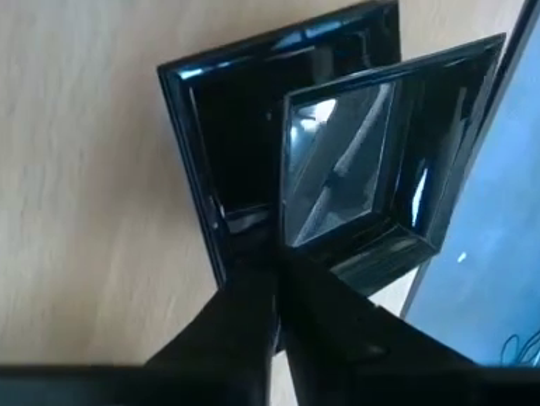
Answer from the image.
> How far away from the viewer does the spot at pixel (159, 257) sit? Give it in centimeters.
17.0 cm
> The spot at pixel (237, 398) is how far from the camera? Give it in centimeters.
3.5 cm
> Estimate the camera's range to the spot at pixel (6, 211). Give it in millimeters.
132 mm
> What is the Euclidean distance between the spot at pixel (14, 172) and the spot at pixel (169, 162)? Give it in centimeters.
5.2 cm
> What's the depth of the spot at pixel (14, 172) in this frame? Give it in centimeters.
13.0 cm
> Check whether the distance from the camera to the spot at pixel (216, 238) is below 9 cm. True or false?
False
